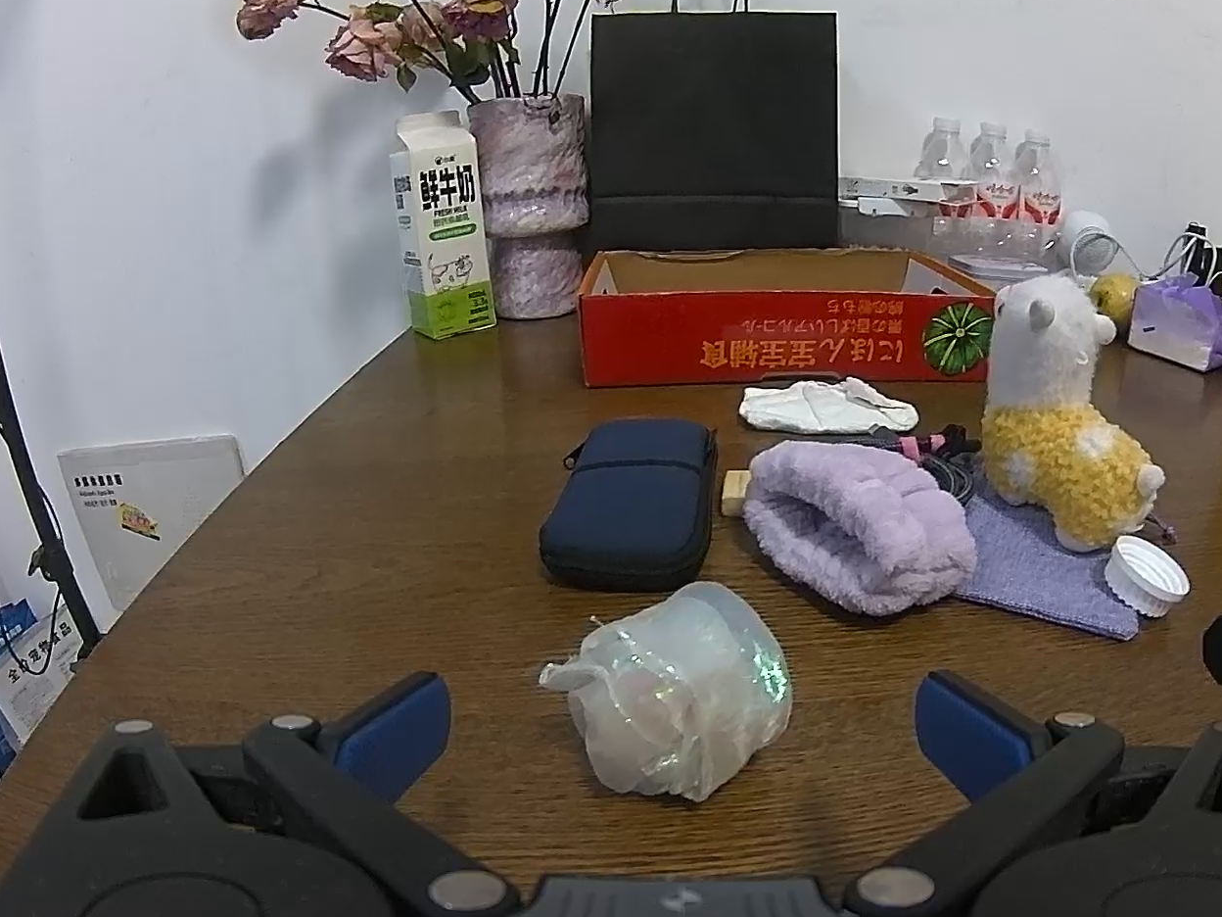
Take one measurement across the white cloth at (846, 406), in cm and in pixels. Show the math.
Physical span ≈ 11.3 cm
Opposite edges: (741, 406), (912, 406)
Span in pixels = 912 − 741 = 171 px
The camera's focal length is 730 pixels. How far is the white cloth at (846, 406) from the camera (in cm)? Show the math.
Distance from the camera = focal length × physical span ÷ span in pixels = 730 × 11.3 ÷ 171 = 48.2 cm
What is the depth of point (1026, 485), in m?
0.332
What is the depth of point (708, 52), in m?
0.637
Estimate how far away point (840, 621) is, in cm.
28.4
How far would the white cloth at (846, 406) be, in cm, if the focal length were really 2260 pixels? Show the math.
Distance from the camera = focal length × physical span ÷ span in pixels = 2260 × 11.3 ÷ 171 = 149.3 cm
